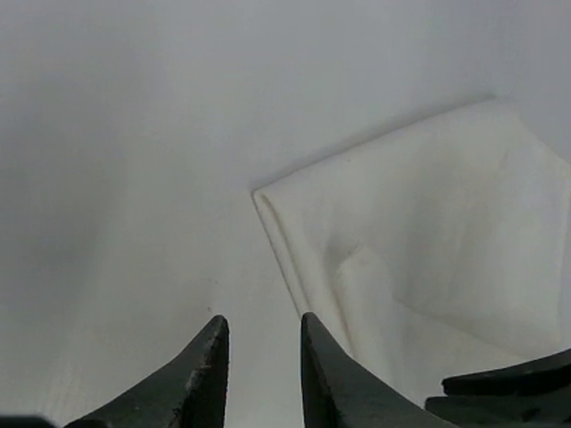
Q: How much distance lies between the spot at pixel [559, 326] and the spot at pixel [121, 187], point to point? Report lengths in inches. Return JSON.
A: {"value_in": 15.6}
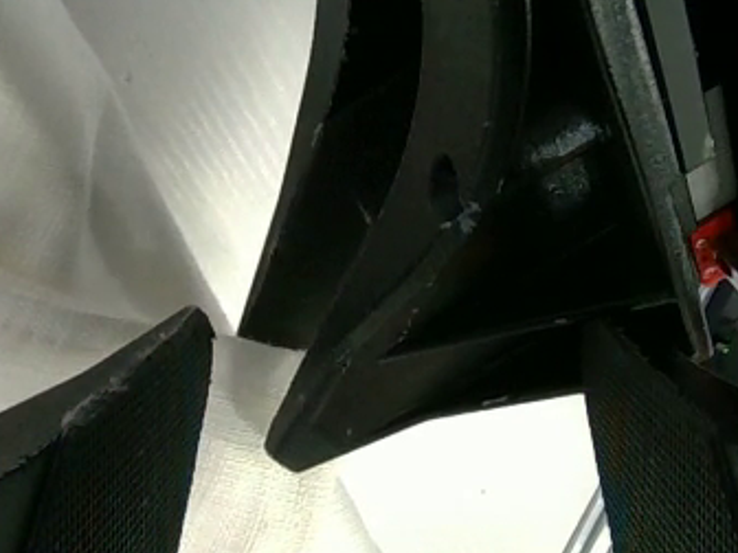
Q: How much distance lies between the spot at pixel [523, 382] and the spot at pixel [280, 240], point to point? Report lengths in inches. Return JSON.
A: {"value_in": 2.0}
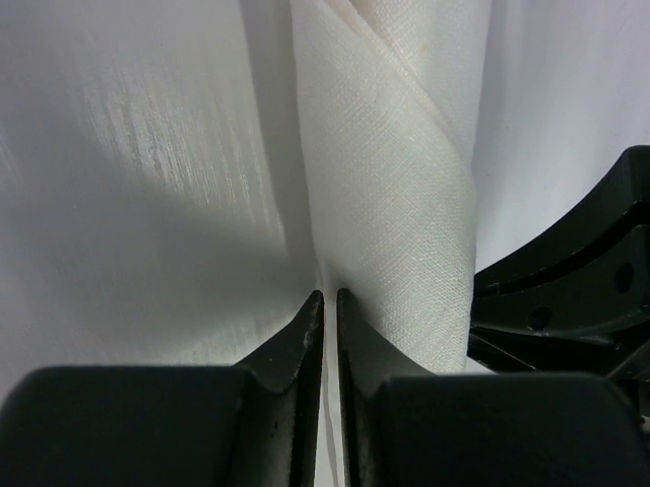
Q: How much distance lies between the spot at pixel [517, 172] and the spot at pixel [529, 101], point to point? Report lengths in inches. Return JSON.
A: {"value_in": 1.6}
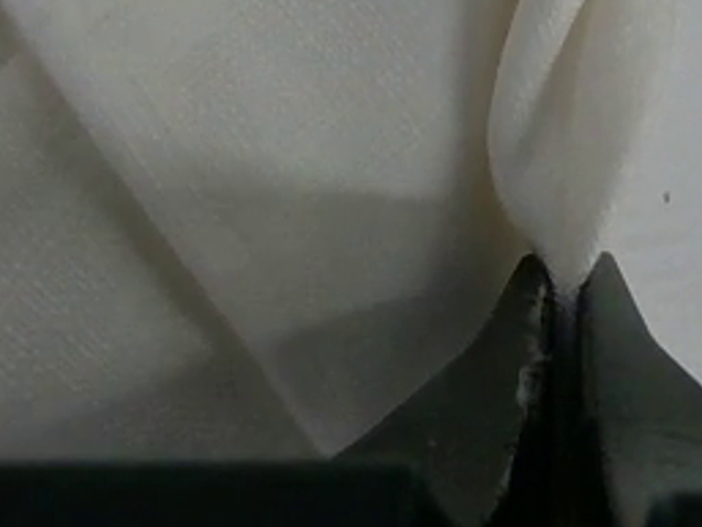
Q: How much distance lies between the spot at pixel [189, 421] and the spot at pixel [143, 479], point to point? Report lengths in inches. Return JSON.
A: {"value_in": 3.7}
